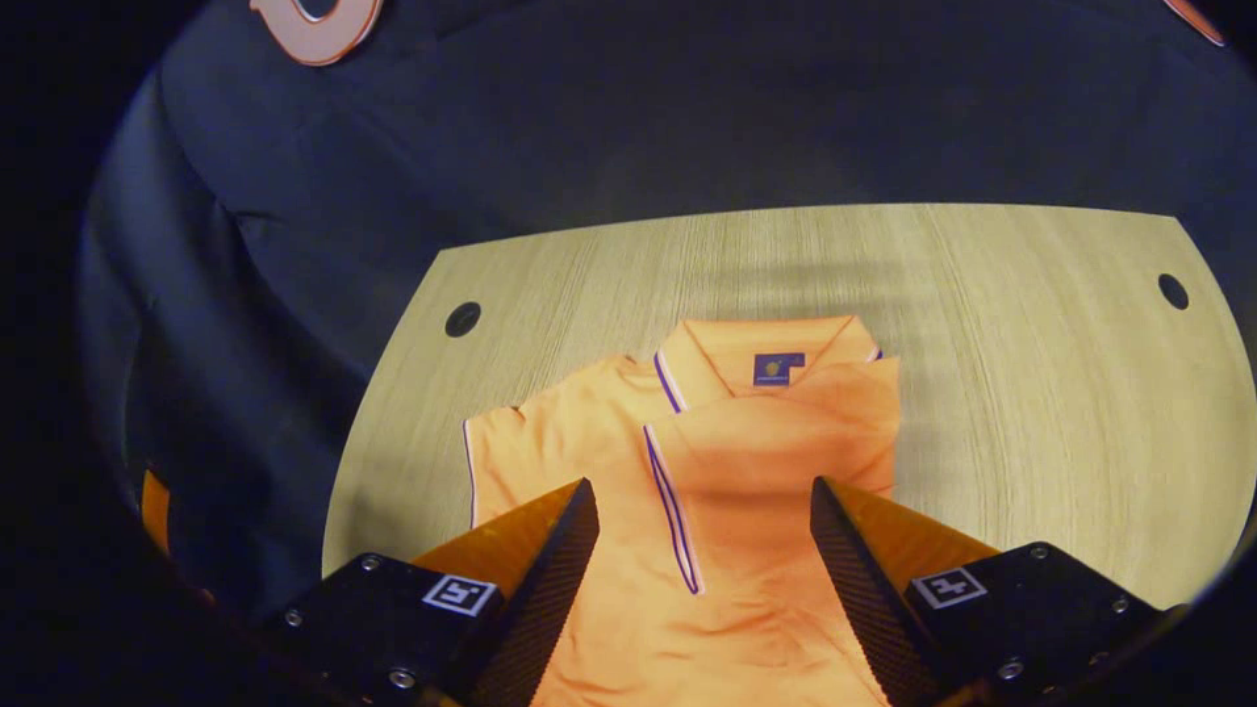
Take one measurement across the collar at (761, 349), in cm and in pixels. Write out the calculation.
Real size: about 17.6 cm
Edge pixels: (657, 372), (864, 327)
Size in the image = sqrt((864 - 657)^2 + (372 - 327)^2) = 212 px
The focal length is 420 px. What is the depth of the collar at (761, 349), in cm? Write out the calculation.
Distance from the camera = focal length * real size / size in the image = 420 * 17.6 / 212 = 34.9 cm
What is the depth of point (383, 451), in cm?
35.3
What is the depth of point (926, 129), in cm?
29.2
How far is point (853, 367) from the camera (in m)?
0.303
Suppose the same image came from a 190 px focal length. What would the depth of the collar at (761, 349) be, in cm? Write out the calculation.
Distance from the camera = focal length * real size / size in the image = 190 * 17.6 / 212 = 15.8 cm
